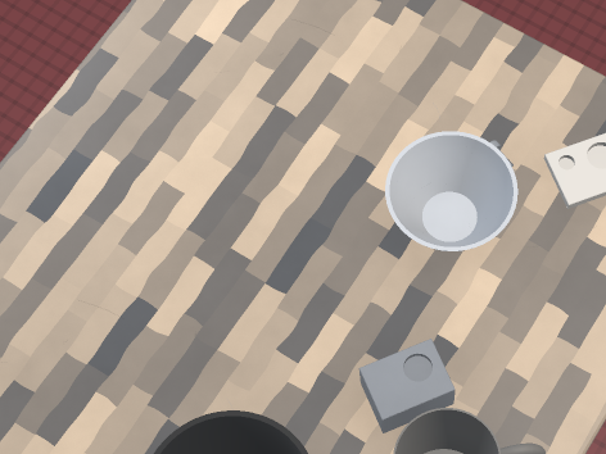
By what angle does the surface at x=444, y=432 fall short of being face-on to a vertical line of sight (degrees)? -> 87
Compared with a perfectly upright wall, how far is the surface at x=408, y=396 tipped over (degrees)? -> 90
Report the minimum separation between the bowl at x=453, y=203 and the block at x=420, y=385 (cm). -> 7.3
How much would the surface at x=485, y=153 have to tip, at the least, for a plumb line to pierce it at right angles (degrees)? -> 65
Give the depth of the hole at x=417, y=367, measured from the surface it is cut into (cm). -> 0.6
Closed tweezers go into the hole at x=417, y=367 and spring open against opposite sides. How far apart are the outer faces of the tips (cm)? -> 2.4
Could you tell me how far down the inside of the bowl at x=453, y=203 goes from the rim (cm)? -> 5.3
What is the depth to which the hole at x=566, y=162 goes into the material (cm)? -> 0.5
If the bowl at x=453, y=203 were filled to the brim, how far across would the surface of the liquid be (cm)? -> 10.3
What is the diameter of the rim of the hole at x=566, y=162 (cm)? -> 1.4
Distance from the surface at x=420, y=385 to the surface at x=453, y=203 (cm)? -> 18.5
